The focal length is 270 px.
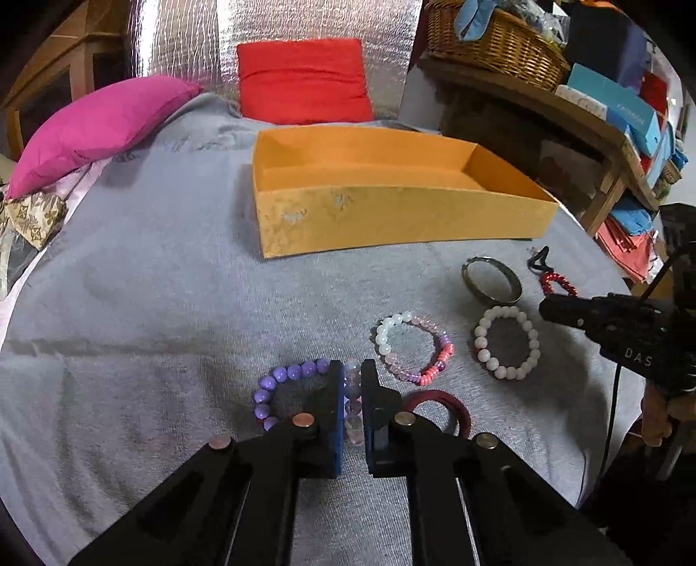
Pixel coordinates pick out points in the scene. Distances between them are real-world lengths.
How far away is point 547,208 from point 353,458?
34.3 centimetres

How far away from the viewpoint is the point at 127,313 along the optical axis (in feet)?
0.543

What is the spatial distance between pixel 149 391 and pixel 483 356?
0.761 feet

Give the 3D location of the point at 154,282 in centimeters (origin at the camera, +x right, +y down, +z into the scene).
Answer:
(-17.0, -1.4, 19.0)

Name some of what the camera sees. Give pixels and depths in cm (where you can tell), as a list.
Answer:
- magenta cushion (100, 122)
- grey cloth (152, 304): 17.6 cm
- wicker basket (491, 39)

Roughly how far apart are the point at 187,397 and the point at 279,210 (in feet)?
0.469

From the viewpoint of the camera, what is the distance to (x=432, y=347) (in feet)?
0.585

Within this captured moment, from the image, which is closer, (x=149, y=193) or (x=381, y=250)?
(x=381, y=250)

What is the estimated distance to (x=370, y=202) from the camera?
0.199 meters

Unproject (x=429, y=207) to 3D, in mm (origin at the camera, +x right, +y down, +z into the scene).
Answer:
(71, -79, 217)

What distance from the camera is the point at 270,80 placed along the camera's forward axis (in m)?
0.555

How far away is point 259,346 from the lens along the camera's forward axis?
0.168 m

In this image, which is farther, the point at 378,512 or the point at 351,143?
the point at 351,143

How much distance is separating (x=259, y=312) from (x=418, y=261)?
0.142 m

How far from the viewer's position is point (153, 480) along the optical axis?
98 mm

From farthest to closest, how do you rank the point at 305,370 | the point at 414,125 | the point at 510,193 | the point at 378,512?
1. the point at 414,125
2. the point at 510,193
3. the point at 305,370
4. the point at 378,512

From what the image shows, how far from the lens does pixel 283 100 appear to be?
0.572 metres

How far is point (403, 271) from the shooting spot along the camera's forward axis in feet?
0.734
